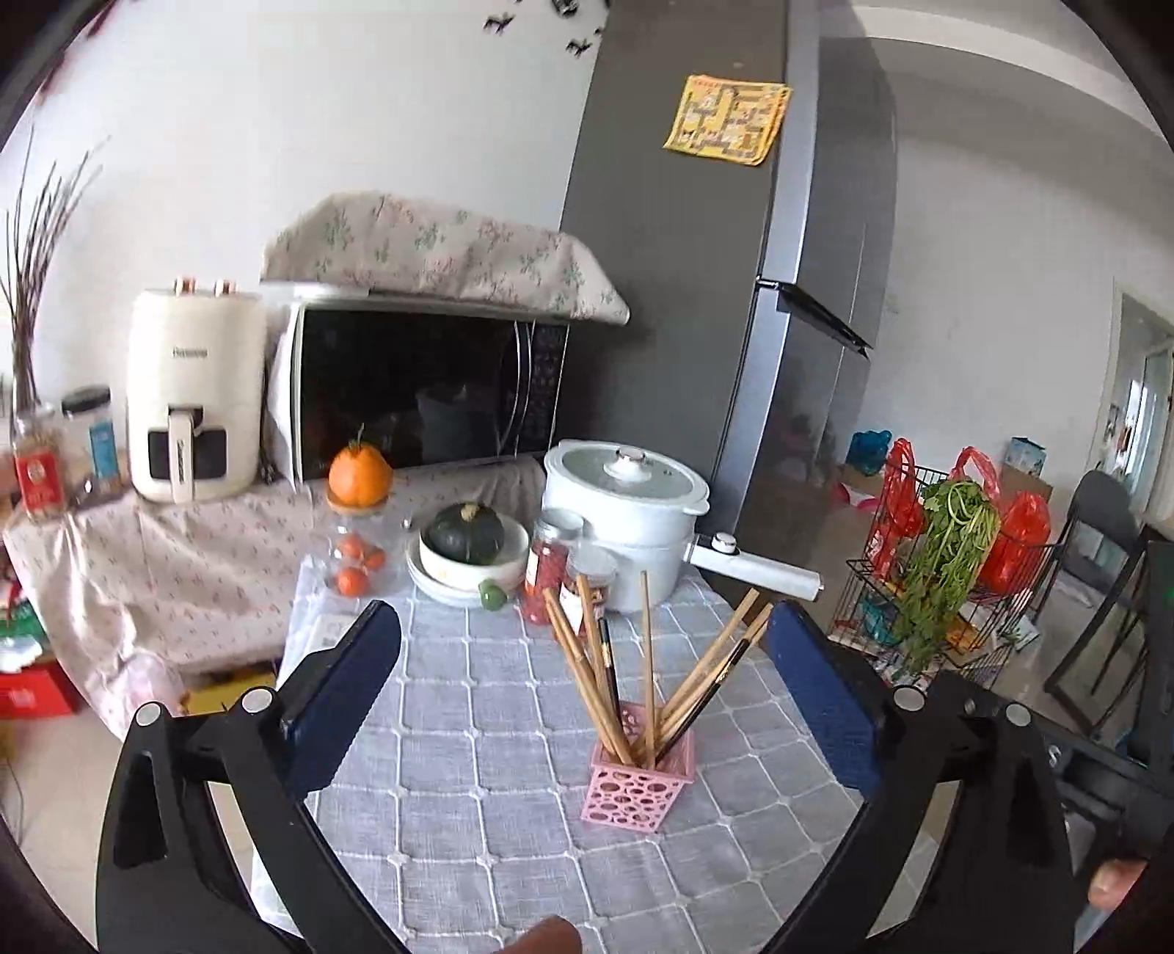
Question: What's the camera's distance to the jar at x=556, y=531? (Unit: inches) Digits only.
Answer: 20.7

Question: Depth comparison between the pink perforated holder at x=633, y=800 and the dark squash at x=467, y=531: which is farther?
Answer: dark squash

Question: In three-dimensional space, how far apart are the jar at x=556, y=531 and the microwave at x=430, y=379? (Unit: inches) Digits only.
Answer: 11.8

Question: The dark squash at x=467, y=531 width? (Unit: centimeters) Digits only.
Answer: 9.7

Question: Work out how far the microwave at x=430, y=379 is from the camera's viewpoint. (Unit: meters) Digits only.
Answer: 0.624

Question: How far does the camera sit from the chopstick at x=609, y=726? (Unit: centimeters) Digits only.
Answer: 30.9

